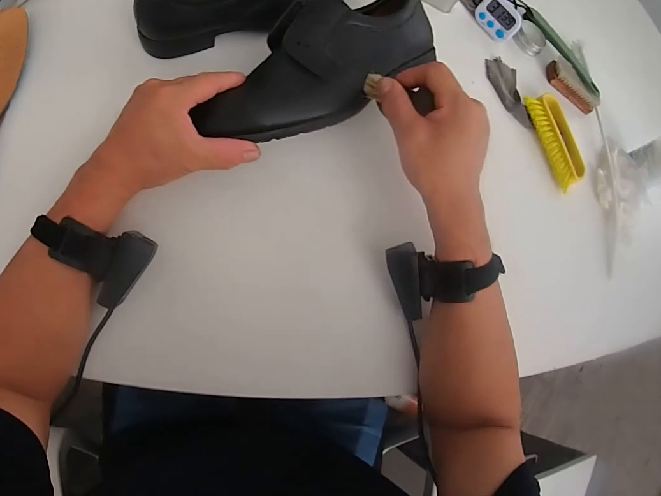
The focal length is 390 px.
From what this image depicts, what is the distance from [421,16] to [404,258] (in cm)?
25.2

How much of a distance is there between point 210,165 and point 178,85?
72 mm

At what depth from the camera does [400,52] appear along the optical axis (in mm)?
344

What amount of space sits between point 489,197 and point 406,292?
0.564 feet

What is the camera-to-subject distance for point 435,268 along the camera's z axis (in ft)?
1.119

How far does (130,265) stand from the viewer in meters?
0.298

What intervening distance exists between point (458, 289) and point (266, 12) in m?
0.340

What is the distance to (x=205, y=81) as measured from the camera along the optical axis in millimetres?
292

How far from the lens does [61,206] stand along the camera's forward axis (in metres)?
0.259

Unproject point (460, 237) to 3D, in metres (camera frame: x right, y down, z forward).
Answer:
(0.107, -0.006, 0.310)

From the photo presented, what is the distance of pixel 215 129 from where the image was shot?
29.8 cm

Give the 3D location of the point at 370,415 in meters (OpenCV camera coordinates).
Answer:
(0.063, 0.222, 0.491)

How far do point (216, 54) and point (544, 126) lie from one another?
1.422 ft

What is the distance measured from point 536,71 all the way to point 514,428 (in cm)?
49.0

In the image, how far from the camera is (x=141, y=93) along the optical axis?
0.277m

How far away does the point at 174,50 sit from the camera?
35.1cm

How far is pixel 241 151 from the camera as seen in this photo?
0.307 meters

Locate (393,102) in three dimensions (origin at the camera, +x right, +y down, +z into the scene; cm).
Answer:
(5.5, -11.6, 30.2)
